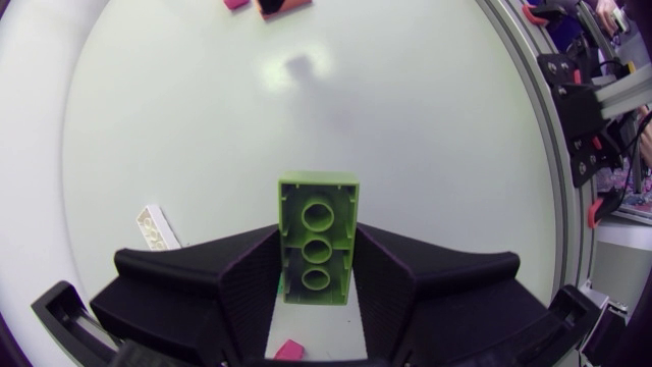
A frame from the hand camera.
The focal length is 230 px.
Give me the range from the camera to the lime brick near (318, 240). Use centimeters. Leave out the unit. 9.6
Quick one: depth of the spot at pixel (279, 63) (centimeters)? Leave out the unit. 22.4
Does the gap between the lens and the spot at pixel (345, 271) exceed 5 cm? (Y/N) Y.
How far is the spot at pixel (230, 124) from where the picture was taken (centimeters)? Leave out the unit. 22.6
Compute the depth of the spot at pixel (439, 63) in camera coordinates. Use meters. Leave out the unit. 0.201
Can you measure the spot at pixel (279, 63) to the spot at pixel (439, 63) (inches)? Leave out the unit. 6.7
